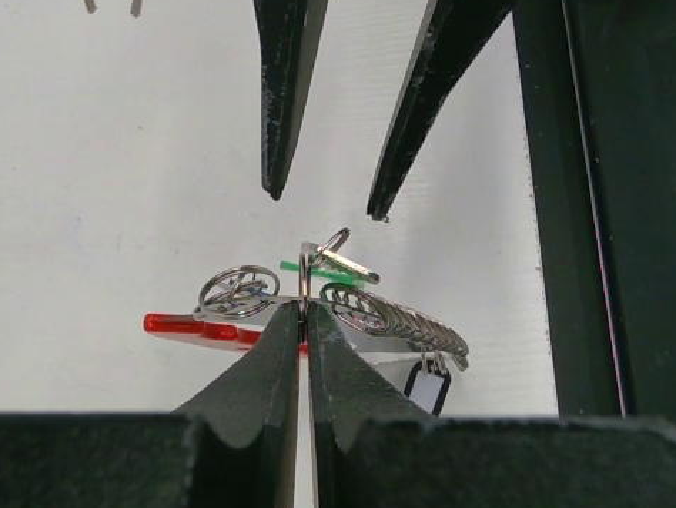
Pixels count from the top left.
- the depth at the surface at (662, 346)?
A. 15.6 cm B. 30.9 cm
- B. 30.9 cm
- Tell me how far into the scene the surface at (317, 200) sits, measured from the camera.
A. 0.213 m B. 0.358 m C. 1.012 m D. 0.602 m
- B. 0.358 m
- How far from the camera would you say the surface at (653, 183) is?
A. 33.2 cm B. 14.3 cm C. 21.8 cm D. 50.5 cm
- A. 33.2 cm
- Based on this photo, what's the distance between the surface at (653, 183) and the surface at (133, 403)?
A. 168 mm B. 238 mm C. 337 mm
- C. 337 mm
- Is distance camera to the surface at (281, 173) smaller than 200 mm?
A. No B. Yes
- B. Yes
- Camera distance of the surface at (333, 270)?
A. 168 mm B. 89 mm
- A. 168 mm
